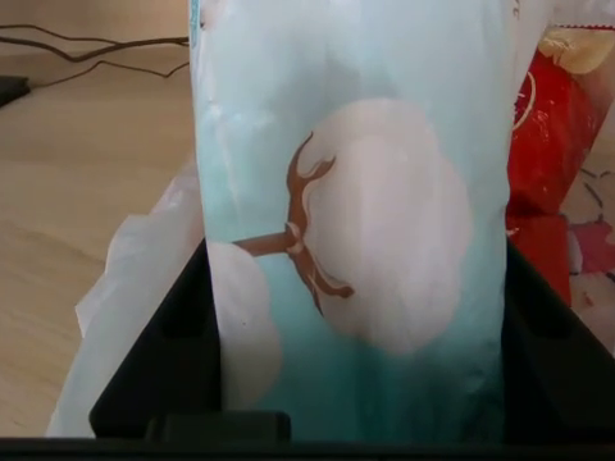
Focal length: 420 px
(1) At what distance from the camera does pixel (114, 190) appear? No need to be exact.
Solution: around 13in
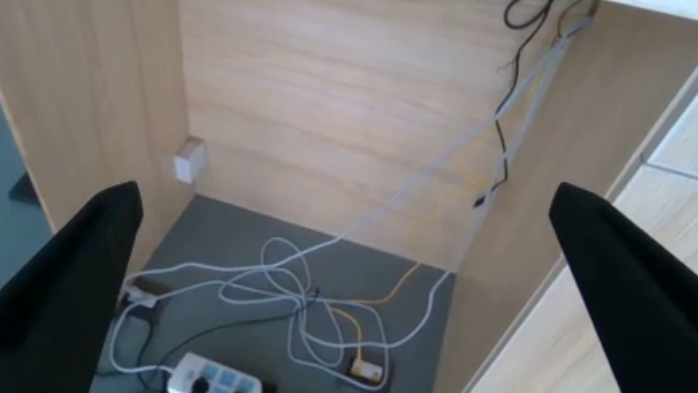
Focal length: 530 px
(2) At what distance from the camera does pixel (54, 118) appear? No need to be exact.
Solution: around 31in
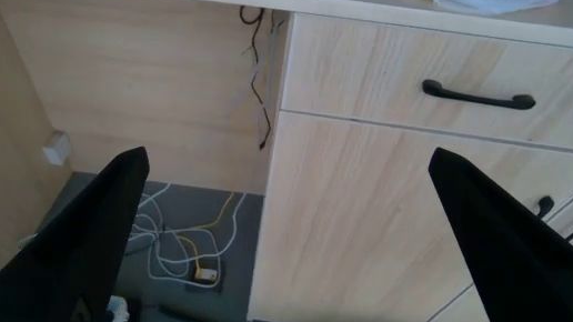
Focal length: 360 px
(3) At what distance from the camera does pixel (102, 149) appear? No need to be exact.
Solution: around 47in
